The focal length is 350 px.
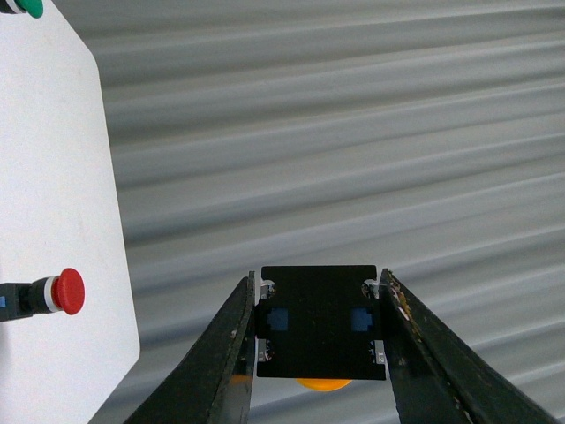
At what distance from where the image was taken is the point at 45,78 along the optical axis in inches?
18.07

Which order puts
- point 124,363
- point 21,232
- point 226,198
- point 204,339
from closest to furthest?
1. point 204,339
2. point 21,232
3. point 124,363
4. point 226,198

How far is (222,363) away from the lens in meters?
0.068

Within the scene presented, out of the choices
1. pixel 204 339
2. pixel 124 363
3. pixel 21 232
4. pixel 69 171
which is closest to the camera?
pixel 204 339

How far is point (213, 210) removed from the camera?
869 millimetres

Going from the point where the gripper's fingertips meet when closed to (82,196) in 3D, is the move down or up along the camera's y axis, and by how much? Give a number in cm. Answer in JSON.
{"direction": "up", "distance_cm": 5.2}

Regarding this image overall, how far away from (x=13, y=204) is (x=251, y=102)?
656mm

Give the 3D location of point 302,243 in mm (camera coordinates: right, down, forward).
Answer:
(51, 66, 897)

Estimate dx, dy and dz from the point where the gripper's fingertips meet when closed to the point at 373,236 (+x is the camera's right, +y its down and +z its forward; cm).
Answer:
(23.2, 2.9, 82.6)

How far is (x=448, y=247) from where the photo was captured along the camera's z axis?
3.138 ft

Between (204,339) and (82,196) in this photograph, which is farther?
(82,196)

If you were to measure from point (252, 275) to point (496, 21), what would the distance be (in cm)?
130.2

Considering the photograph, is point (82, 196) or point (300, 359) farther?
point (82, 196)

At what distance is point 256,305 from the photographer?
0.091 meters

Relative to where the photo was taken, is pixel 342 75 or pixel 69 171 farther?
pixel 342 75

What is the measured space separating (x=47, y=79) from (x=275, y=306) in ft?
1.716

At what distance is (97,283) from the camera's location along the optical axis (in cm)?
51.1

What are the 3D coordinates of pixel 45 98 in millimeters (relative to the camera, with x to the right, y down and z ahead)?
(-306, -153, 450)

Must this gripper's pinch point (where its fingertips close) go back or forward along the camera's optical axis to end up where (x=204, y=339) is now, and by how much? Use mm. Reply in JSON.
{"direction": "back", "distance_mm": 28}

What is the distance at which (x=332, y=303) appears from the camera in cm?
9.3

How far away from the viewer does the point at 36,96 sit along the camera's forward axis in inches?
16.90

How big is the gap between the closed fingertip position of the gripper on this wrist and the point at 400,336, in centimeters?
2.9

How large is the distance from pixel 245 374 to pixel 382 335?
3.6 centimetres

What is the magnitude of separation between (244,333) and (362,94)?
0.982 metres

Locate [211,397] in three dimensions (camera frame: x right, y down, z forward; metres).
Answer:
(-0.012, 0.031, 0.060)

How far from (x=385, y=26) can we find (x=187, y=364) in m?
1.127

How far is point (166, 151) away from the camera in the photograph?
856 mm
